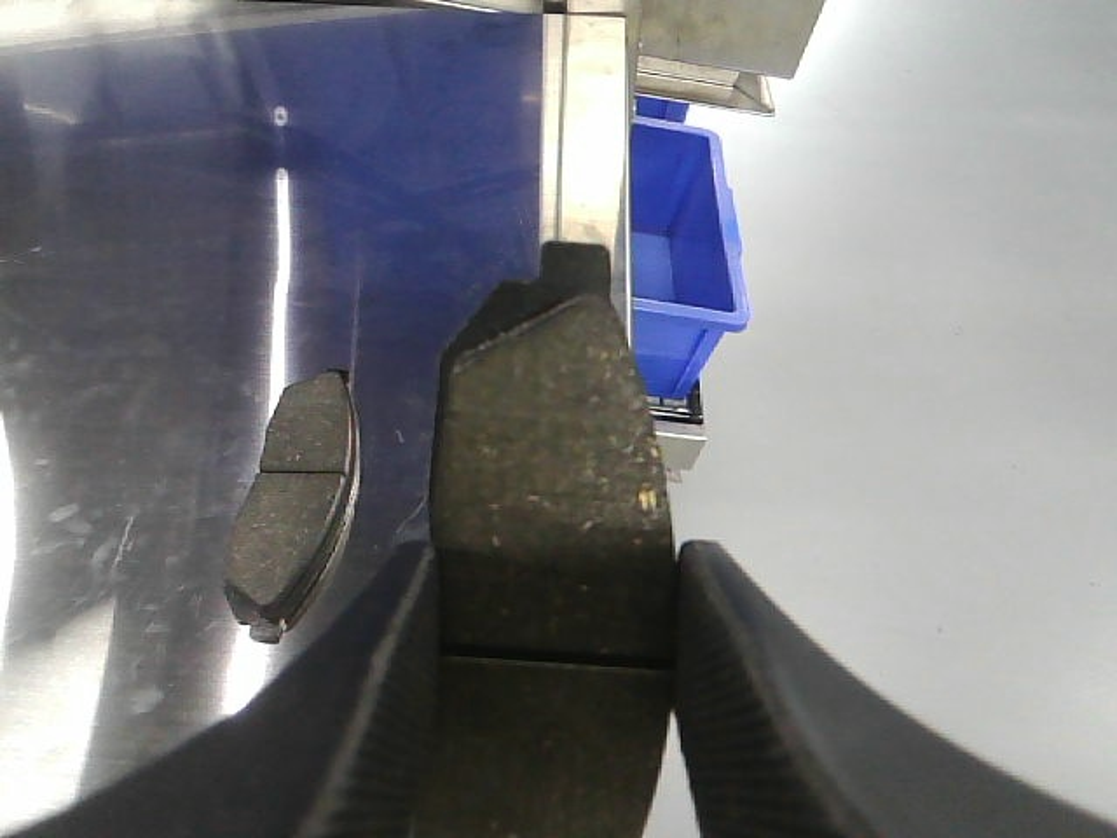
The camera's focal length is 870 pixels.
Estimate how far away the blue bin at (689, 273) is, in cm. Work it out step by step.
Physical size ≈ 35.9 cm
Opposite edges: (686, 127), (692, 387)
Size in pixels = √((692 − 686)² + (387 − 127)²) = 260 px
Distance from the camera = focal length × physical size / size in pixels = 870 × 35.9 / 260 = 120.1 cm
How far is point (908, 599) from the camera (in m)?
1.170
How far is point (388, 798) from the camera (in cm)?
9.0
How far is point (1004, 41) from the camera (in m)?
1.969
